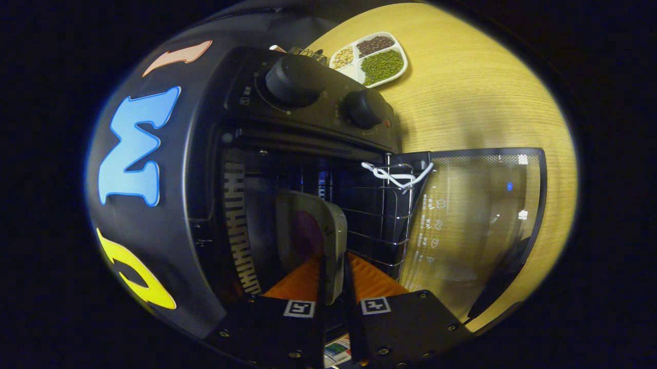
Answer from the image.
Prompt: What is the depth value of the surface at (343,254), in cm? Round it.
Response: Approximately 13 centimeters.

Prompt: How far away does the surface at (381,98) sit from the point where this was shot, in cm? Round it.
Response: Maybe 12 centimeters.

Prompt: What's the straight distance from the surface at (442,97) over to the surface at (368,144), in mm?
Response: I'd say 121 millimeters.

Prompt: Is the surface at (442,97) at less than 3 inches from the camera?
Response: No

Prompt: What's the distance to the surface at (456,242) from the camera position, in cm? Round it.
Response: It's roughly 12 centimeters from the lens.

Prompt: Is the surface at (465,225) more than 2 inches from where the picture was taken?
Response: Yes

